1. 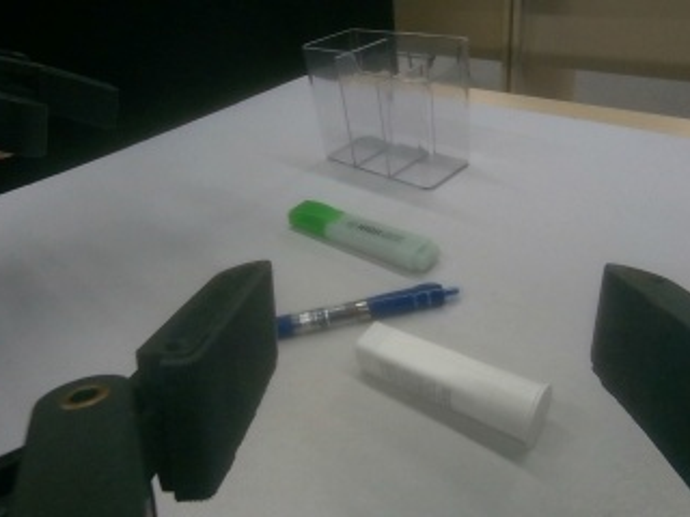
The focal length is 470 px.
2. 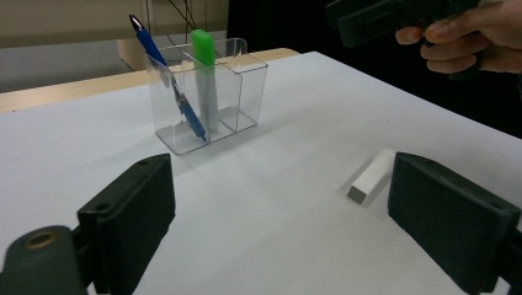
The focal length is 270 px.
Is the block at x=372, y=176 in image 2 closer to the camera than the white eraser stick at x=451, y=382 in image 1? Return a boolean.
False
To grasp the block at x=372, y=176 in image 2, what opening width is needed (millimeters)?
21
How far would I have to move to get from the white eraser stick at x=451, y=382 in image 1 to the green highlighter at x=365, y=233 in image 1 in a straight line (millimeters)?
138
